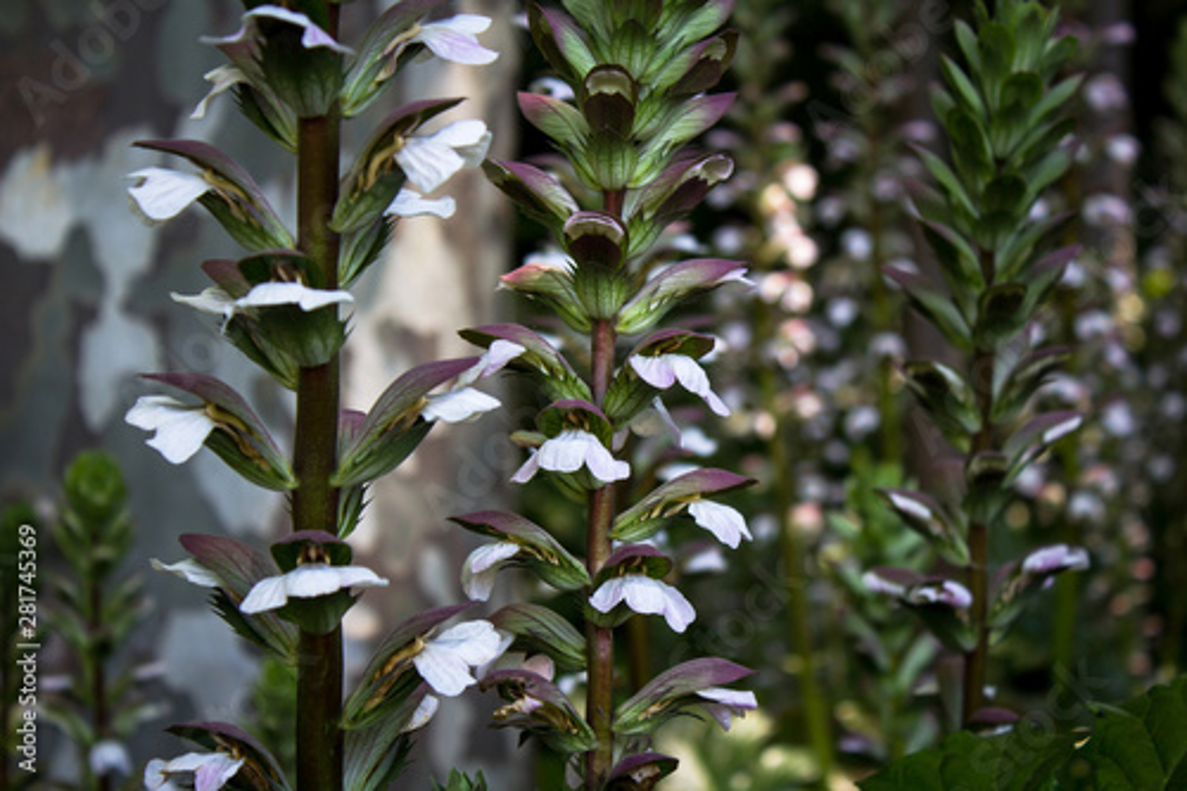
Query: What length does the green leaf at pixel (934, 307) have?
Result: about 2.0in
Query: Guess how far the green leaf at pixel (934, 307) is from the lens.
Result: about 29.2in
